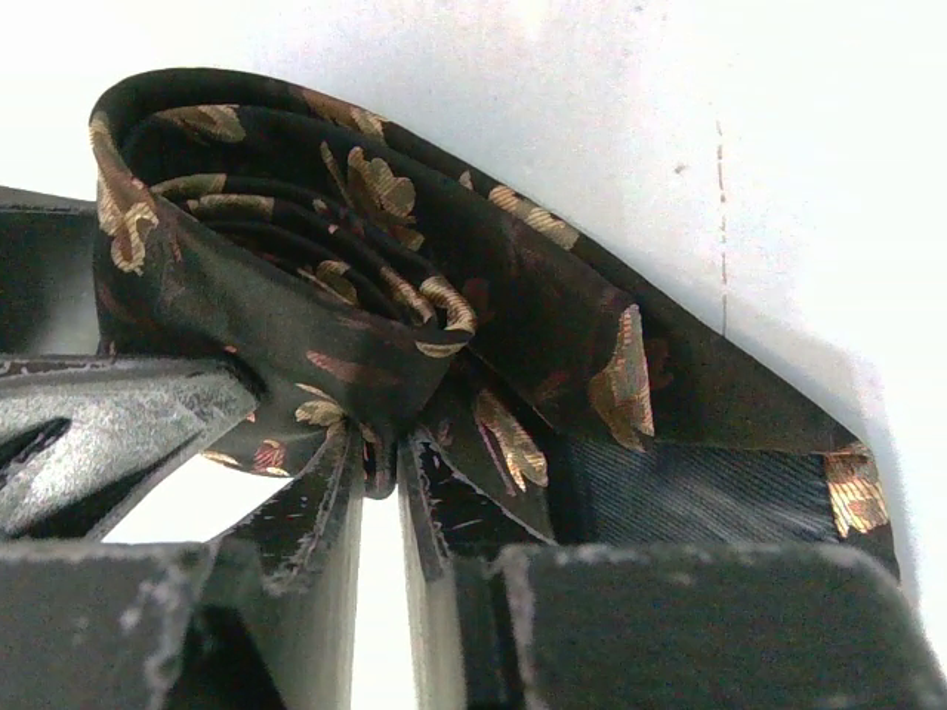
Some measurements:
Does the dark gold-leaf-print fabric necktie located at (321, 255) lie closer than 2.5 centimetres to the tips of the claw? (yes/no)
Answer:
no
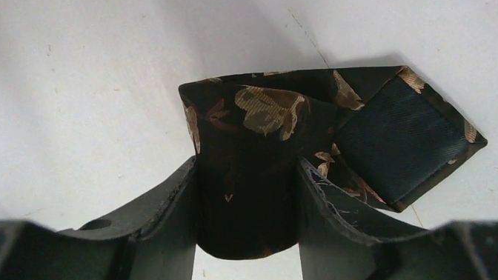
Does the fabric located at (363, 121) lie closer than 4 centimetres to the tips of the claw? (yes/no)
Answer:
no
